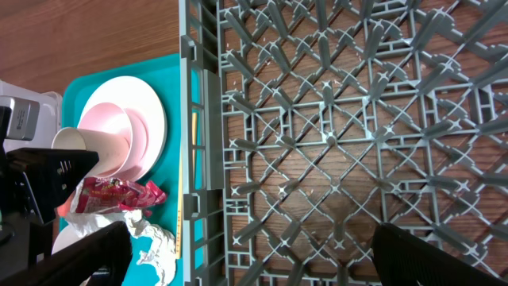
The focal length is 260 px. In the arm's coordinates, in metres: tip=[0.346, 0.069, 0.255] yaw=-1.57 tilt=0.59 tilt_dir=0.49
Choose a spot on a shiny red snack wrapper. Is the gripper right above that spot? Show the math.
Shiny red snack wrapper: pixel (109, 195)
Going straight down, the gripper lands at: (310, 185)
Gap right in the image ≈ -0.301 m
Gap up in the image ≈ -0.022 m
Image right, in the arm's axes = (cos(yaw), sin(yaw)) = (cos(-1.57), sin(-1.57)) = (0.001, -1.000)
Image up, in the arm's axes = (-sin(yaw), cos(yaw)) = (1.000, 0.001)
Move = gap right × image right + gap up × image up = -0.301 × (0.001, -1.000) + (-0.022) × (1.000, 0.001) = (-0.022, 0.301) m
Goal = tip + move = (0.346, 0.069) + (-0.022, 0.301) = (0.324, 0.370) m
Length of the move = √((-0.022)² + 0.301²) = 0.302 m
Lined up (within 0.02 m)? 0.302 ≥ 0.02, so no
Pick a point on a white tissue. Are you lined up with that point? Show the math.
White tissue: pixel (87, 222)
Going straight down, the gripper lands at: (310, 185)
Gap right in the image ≈ -0.317 m
Gap up in the image ≈ -0.061 m
Image right, in the arm's axes = (cos(yaw), sin(yaw)) = (cos(-1.57), sin(-1.57)) = (0.001, -1.000)
Image up, in the arm's axes = (-sin(yaw), cos(yaw)) = (1.000, 0.001)
Move = gap right × image right + gap up × image up = -0.317 × (0.001, -1.000) + (-0.061) × (1.000, 0.001) = (-0.061, 0.317) m
Goal = tip + move = (0.346, 0.069) + (-0.061, 0.317) = (0.285, 0.386) m
Length of the move = √((-0.061)² + 0.317²) = 0.323 m
Lined up (within 0.02 m)? 0.323 ≥ 0.02, so no
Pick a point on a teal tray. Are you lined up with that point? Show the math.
Teal tray: pixel (157, 71)
Going straight down, the gripper lands at: (310, 185)
Gap right in the image ≈ -0.255 m
Gap up in the image ≈ 0.185 m
Image right, in the arm's axes = (cos(yaw), sin(yaw)) = (cos(-1.57), sin(-1.57)) = (0.001, -1.000)
Image up, in the arm's axes = (-sin(yaw), cos(yaw)) = (1.000, 0.001)
Move = gap right × image right + gap up × image up = -0.255 × (0.001, -1.000) + 0.185 × (1.000, 0.001) = (0.185, 0.255) m
Goal = tip + move = (0.346, 0.069) + (0.185, 0.255) = (0.531, 0.324) m
Length of the move = √(0.185² + 0.255²) = 0.315 m
Lined up (within 0.02 m)? 0.315 ≥ 0.02, so no
